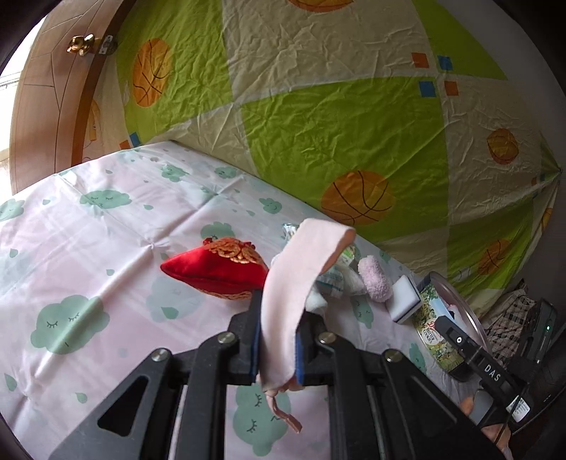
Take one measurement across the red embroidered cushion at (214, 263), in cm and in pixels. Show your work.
Physical span ≈ 3.9 cm
Endpoints: (208, 293), (221, 238)
Span in the image = √((221 − 208)² + (293 − 238)²) = 57 px
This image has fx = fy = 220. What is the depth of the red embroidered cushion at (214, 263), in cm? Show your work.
Distance from the camera = focal length × physical span / span in the image = 220 × 3.9 / 57 = 15.1 cm
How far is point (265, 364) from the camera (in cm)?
8.0
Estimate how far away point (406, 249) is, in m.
0.50
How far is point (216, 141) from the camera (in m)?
0.40
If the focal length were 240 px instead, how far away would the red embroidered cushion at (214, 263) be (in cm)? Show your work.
Distance from the camera = focal length × physical span / span in the image = 240 × 3.9 / 57 = 16.4 cm
